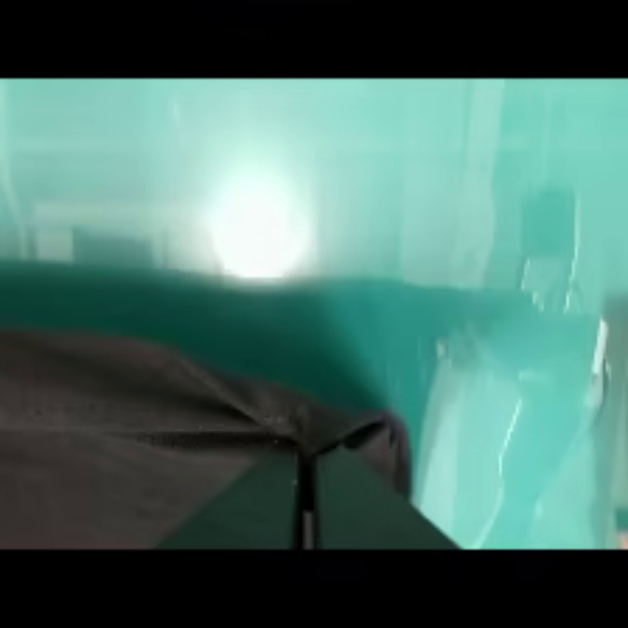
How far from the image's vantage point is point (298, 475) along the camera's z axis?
0.451ft

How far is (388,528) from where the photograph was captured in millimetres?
111

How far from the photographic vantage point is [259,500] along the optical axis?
0.122m

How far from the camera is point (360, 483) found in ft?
0.426
